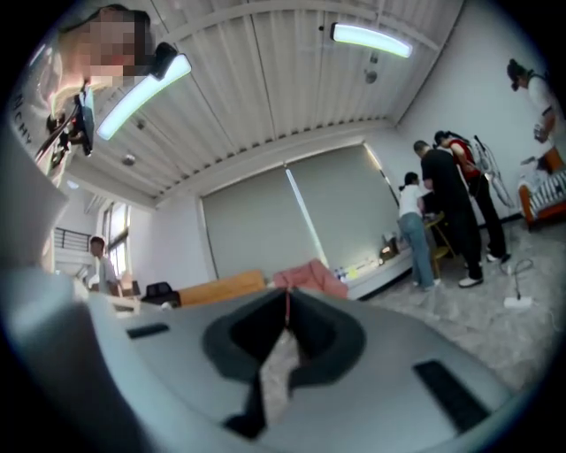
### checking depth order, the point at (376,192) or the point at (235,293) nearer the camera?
The point at (235,293) is nearer the lens.

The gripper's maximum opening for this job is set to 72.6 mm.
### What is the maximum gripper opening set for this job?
72.6 mm

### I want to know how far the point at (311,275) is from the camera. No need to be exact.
The camera is 1.5 m from the point at (311,275).

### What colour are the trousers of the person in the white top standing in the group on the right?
Light blue

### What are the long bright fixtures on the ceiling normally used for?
They are normally used to light up a room.

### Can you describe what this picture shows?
A fisheye view past a gripper shows a room with several people, some of them gathered together on the right, under a ceiling with bright lights.

